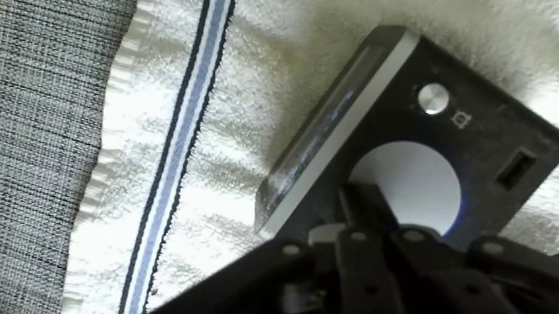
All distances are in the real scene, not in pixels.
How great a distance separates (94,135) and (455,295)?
8.68 inches

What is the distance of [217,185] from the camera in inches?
9.76

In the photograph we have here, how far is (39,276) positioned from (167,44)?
0.510 feet

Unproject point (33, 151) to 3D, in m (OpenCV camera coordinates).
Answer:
(-0.139, -0.003, 0.272)

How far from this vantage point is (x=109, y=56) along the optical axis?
258 millimetres

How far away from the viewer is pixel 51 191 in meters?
0.273

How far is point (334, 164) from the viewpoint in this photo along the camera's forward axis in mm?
176

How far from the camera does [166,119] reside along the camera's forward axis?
0.252 m

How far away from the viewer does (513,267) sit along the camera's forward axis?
0.114 metres

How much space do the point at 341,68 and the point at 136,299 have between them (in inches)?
6.58

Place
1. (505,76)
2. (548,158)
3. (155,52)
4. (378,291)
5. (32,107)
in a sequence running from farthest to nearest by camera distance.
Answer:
1. (32,107)
2. (155,52)
3. (505,76)
4. (548,158)
5. (378,291)

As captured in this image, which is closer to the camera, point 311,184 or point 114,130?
point 311,184

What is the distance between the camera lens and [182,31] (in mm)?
246

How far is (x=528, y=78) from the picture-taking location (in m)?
0.217

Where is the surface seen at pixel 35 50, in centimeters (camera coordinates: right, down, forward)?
(-13.5, -5.9, 26.6)

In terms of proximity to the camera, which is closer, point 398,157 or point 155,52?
point 398,157

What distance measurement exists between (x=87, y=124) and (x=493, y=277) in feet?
0.726

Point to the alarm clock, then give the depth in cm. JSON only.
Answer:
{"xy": [409, 129], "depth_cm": 16.9}
